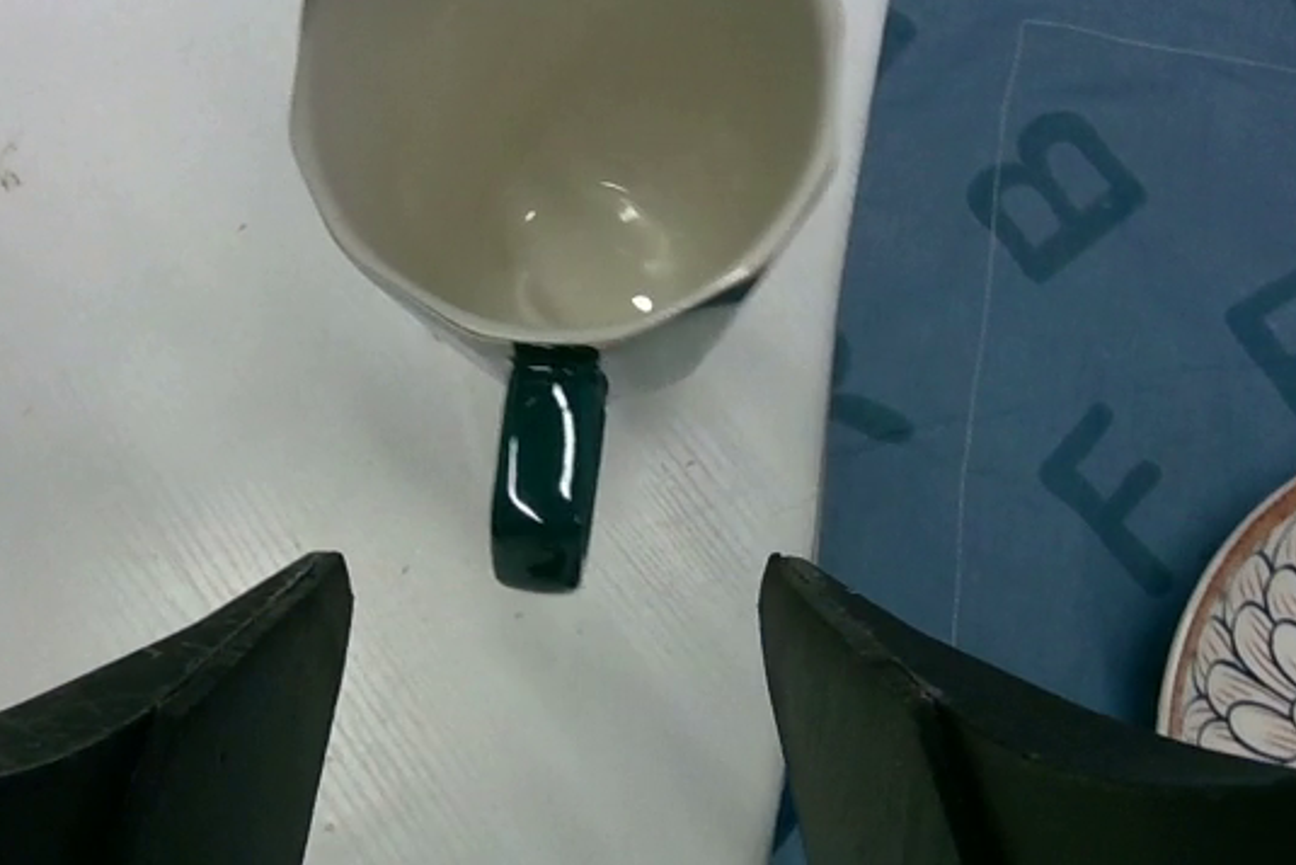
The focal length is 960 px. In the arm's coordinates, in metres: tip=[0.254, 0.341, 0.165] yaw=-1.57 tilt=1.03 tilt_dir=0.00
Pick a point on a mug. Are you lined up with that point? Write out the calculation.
Mug: pixel (570, 153)
Spot straight below the gripper: (549, 573)
Gap right in the image ≈ 0.004 m
Gap up in the image ≈ 0.079 m
Image right, in the arm's axes = (cos(yaw), sin(yaw)) = (cos(-1.57), sin(-1.57)) = (0.001, -1.000)
Image up, in the arm's axes = (-sin(yaw), cos(yaw)) = (1.000, 0.001)
Move = gap right * image right + gap up * image up = 0.004 * (0.001, -1.000) + 0.079 * (1.000, 0.001) = (0.079, -0.004) m
New position = tip + move = (0.254, 0.341) + (0.079, -0.004) = (0.333, 0.337) m
Distance to move = sqrt(0.079^2 + (-0.004)^2) = 0.079 m
Lined up (within 0.02 m)? 0.079 >= 0.02, so no
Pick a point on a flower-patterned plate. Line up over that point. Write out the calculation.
Flower-patterned plate: pixel (1248, 672)
Spot straight below the gripper: (549, 573)
Gap right in the image ≈ 0.216 m
Gap up in the image ≈ -0.025 m
Image right, in the arm's axes = (cos(yaw), sin(yaw)) = (cos(-1.57), sin(-1.57)) = (0.001, -1.000)
Image up, in the arm's axes = (-sin(yaw), cos(yaw)) = (1.000, 0.001)
Move = gap right * image right + gap up * image up = 0.216 * (0.001, -1.000) + (-0.025) * (1.000, 0.001) = (-0.025, -0.216) m
New position = tip + move = (0.254, 0.341) + (-0.025, -0.216) = (0.229, 0.125) m
Distance to move = sqrt((-0.025)^2 + (-0.216)^2) = 0.217 m
Lined up before moving (within 0.02 m)? 0.217 >= 0.02, so no
